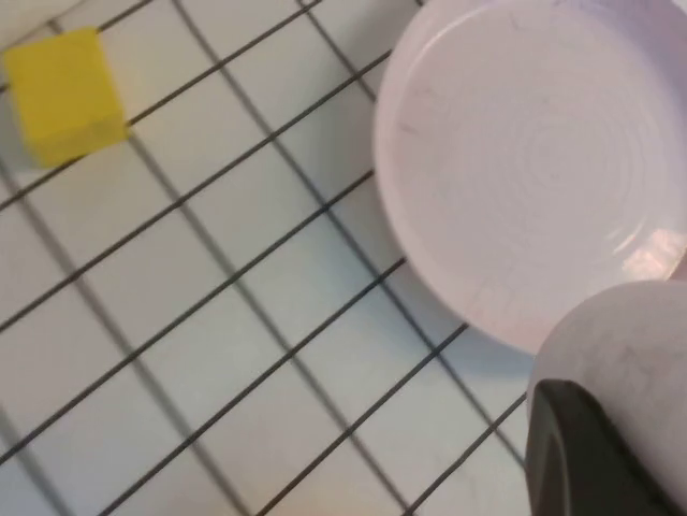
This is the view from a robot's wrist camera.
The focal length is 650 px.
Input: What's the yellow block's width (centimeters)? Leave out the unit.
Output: 4.4
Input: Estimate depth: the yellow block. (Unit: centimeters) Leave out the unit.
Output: 29.1
